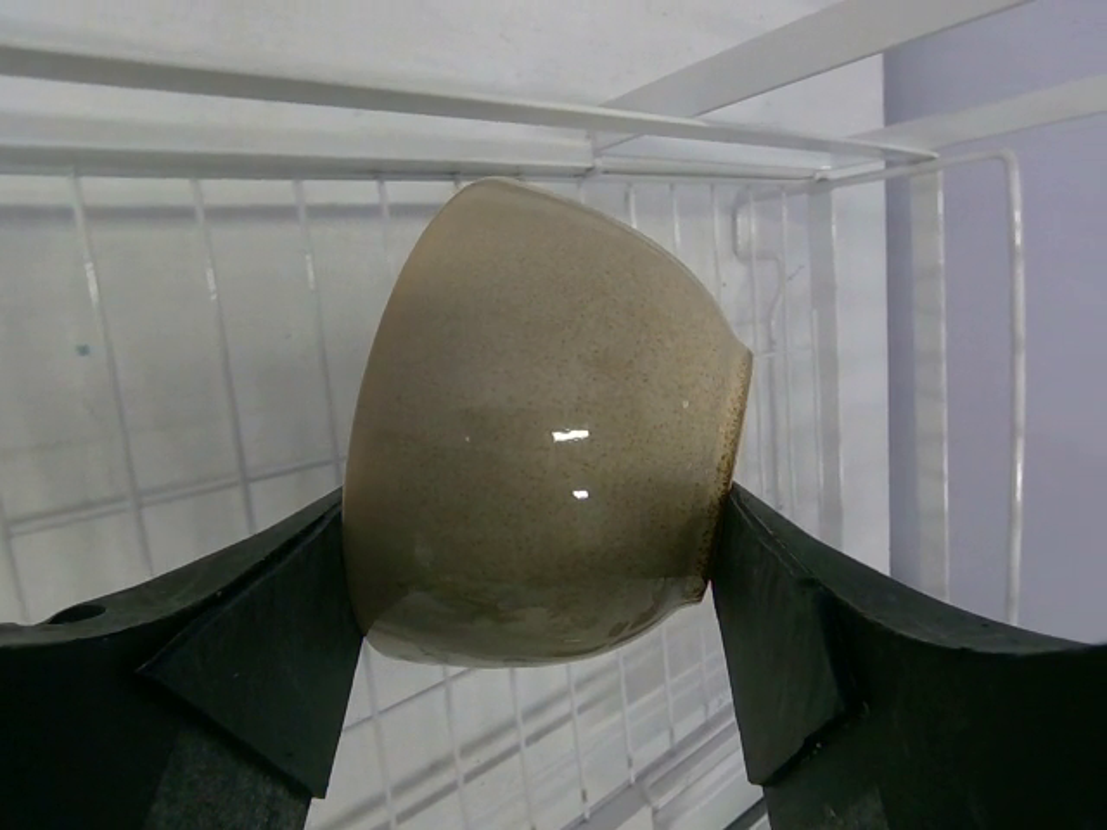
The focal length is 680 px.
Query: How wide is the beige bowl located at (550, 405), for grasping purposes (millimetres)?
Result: 67 mm
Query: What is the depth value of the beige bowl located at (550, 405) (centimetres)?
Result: 11.3 cm
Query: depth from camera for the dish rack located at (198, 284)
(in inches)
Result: 8.5 in
